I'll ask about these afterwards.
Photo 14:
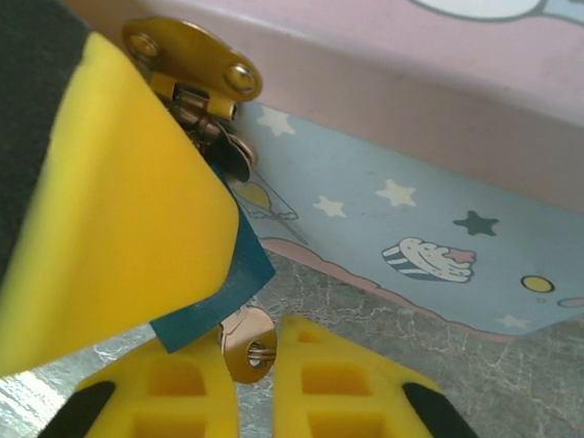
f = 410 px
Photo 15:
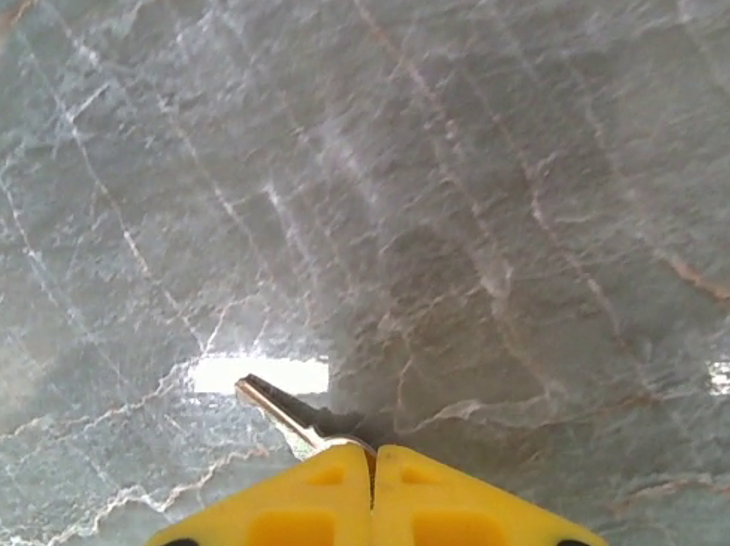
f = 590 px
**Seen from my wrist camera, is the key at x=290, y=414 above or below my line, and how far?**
0.5 cm up

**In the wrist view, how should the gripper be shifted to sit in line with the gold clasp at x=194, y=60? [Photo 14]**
1.0 cm to the left and 6.3 cm up

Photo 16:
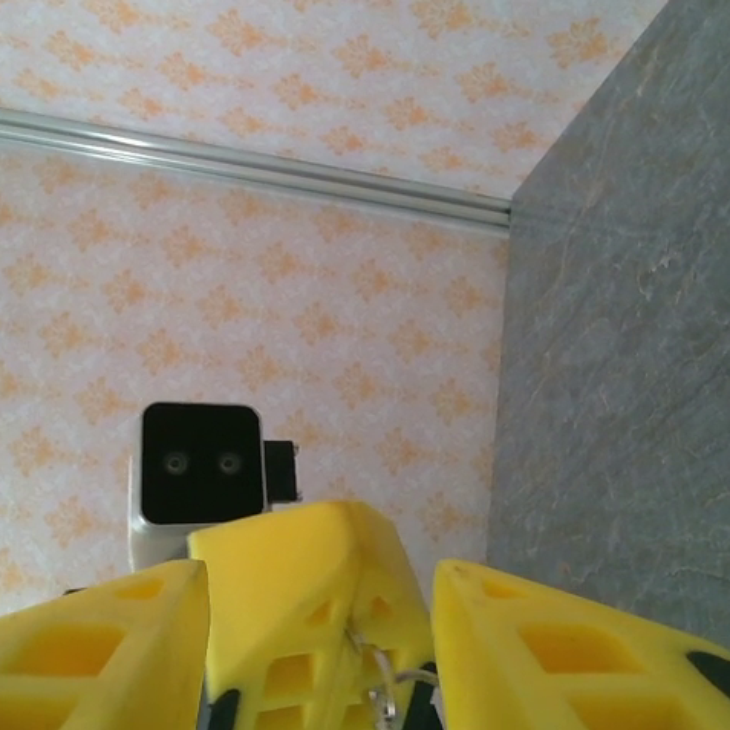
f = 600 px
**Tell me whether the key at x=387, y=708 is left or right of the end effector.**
Right

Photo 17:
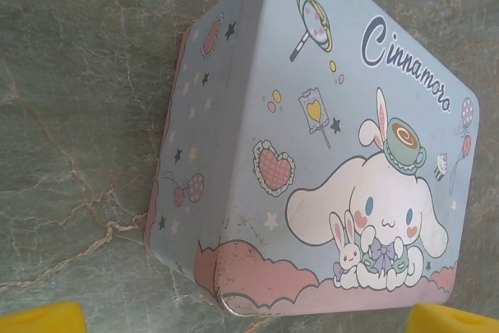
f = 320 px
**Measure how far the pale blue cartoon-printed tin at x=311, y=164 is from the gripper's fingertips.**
5.8 cm

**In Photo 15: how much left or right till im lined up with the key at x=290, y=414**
1.5 cm to the left

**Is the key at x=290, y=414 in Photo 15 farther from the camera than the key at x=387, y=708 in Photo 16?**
No

